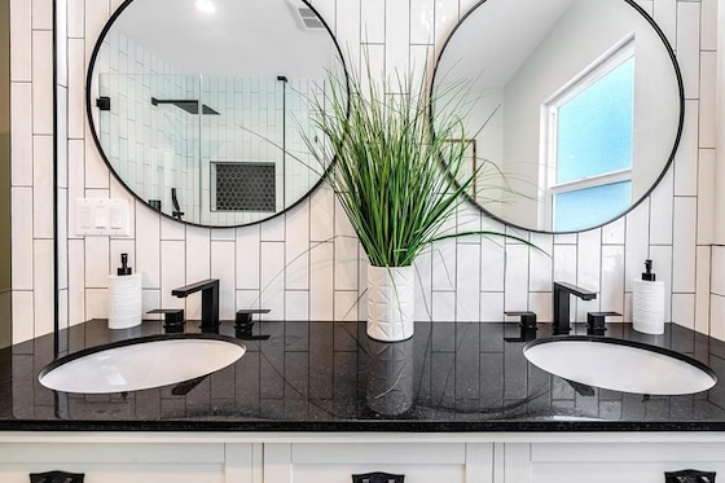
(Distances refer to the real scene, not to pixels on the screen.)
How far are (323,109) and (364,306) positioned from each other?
2.04ft

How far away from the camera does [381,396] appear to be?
0.76 meters

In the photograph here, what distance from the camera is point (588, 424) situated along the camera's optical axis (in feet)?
2.15

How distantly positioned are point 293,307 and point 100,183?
0.70 meters

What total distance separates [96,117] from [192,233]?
1.46ft

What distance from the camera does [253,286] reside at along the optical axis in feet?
4.17

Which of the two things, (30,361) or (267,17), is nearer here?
(30,361)

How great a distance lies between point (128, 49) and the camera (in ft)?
4.02

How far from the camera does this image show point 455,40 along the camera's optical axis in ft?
3.90

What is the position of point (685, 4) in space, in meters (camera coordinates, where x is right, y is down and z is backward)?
(1.00, -0.73, -1.17)

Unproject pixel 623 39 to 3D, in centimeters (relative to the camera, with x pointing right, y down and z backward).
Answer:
(80, -62, -117)

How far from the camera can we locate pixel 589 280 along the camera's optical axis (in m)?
1.23

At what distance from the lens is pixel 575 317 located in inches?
48.8

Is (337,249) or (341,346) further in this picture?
(337,249)

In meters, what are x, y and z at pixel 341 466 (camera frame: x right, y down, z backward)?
(-0.04, 0.39, -0.70)

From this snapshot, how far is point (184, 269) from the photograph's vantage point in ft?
4.16

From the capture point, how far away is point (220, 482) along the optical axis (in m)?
0.72

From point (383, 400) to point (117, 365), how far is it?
0.75 metres

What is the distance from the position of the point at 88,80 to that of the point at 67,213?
0.40 meters

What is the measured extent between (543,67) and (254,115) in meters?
0.89
